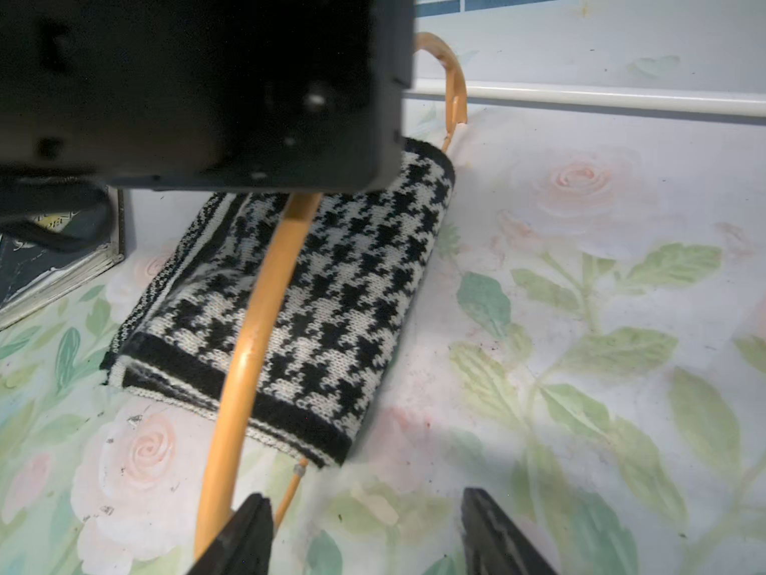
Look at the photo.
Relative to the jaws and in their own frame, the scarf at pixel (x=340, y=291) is 1.2cm left, 0.6cm up and 12.8cm forward.
